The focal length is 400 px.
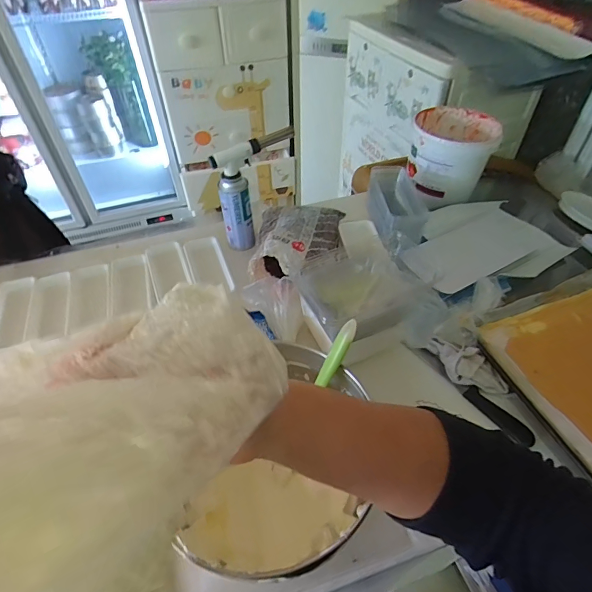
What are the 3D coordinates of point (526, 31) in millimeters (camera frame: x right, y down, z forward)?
(618, -707, 1067)

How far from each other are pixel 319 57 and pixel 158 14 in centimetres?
66.3

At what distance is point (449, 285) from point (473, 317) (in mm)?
404

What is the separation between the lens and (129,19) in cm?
173.6

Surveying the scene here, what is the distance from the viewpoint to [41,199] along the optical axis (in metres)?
2.20

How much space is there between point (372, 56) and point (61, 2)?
1436 millimetres

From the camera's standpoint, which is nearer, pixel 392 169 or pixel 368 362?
pixel 368 362

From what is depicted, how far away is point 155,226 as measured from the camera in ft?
7.42

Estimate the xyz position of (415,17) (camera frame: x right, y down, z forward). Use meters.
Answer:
(0.444, -1.032, 1.477)

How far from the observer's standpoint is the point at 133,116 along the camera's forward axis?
2193 millimetres

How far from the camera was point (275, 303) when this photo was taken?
28.24 inches

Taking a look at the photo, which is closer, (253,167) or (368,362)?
(368,362)

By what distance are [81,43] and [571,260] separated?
7.603ft

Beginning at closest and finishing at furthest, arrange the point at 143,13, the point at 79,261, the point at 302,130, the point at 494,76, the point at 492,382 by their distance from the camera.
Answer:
the point at 492,382
the point at 79,261
the point at 494,76
the point at 143,13
the point at 302,130

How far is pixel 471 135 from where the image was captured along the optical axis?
99.8 centimetres

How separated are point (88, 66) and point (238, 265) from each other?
5.944ft

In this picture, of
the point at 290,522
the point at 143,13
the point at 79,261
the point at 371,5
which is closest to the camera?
the point at 290,522

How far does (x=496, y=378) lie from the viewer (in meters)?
0.68

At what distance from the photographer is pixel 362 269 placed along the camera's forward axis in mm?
720

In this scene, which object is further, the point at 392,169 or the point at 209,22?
the point at 209,22

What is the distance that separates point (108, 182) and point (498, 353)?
2295mm

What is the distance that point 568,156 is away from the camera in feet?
3.71

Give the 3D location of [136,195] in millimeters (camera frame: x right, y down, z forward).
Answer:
(-946, -598, 2370)
